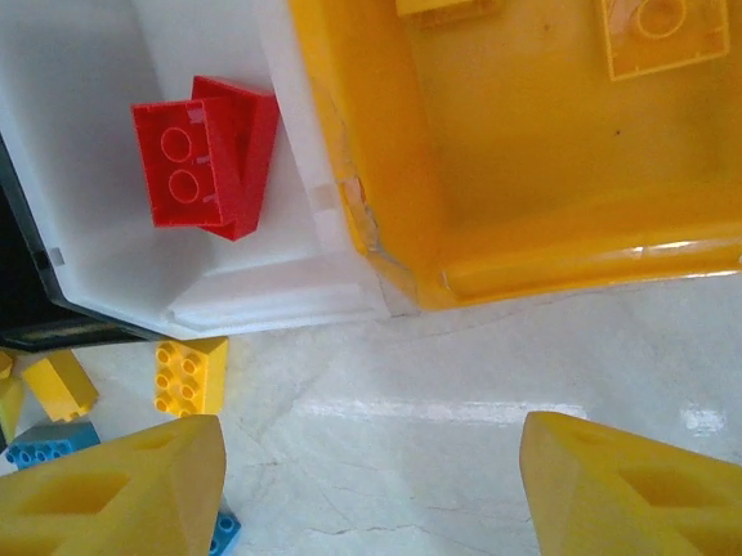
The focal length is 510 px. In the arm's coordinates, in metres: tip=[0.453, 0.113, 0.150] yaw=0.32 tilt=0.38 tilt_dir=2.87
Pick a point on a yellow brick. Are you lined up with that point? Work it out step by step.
Yellow brick: at (57, 379)
Going straight down, the gripper lands at: (450, 289)
Gap right in the picture ≈ -0.245 m
Gap up in the picture ≈ -0.094 m
Picture right, in the arm's axes = (cos(yaw), sin(yaw)) = (cos(0.32), sin(0.32)) = (0.949, 0.315)
Picture up, in the arm's axes = (-sin(yaw), cos(yaw)) = (-0.315, 0.949)
Move = gap right × picture right + gap up × picture up = -0.245 × (0.949, 0.315) + (-0.094) × (-0.315, 0.949) = (-0.203, -0.166) m
New position = tip + move = (0.453, 0.113) + (-0.203, -0.166) = (0.250, -0.053) m
Distance to move = √((-0.203)² + (-0.166)²) = 0.262 m
Lined up (within 0.02 m)? 0.262 ≥ 0.02, so no
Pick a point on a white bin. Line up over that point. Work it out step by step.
White bin: at (80, 28)
Going straight down, the gripper lands at: (450, 289)
Gap right in the picture ≈ -0.156 m
Gap up in the picture ≈ 0.096 m
Picture right, in the arm's axes = (cos(yaw), sin(yaw)) = (cos(0.32), sin(0.32)) = (0.949, 0.315)
Picture up, in the arm's axes = (-sin(yaw), cos(yaw)) = (-0.315, 0.949)
Move = gap right × picture right + gap up × picture up = -0.156 × (0.949, 0.315) + 0.096 × (-0.315, 0.949) = (-0.178, 0.042) m
New position = tip + move = (0.453, 0.113) + (-0.178, 0.042) = (0.275, 0.155) m
Distance to move = √((-0.178)² + 0.042²) = 0.183 m
Already lined up (within 0.02 m)? 0.183 ≥ 0.02, so no
